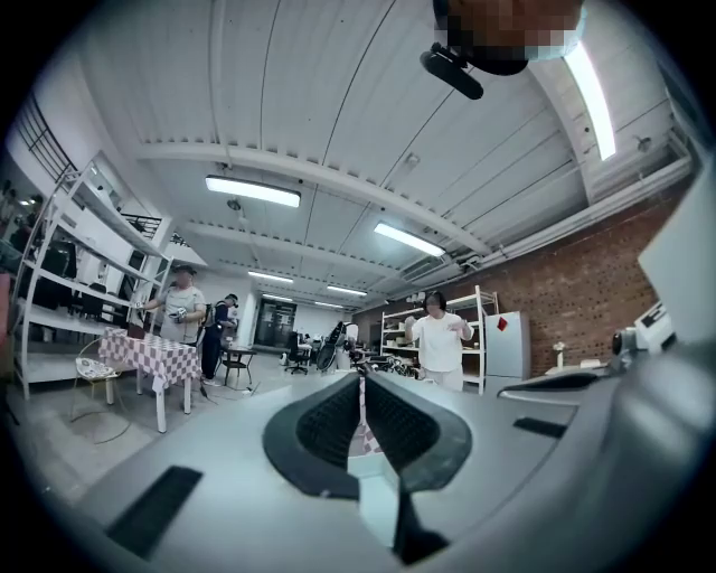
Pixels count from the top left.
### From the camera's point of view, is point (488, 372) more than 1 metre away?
yes

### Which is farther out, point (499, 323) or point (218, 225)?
point (218, 225)

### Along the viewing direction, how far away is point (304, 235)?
2.93 metres

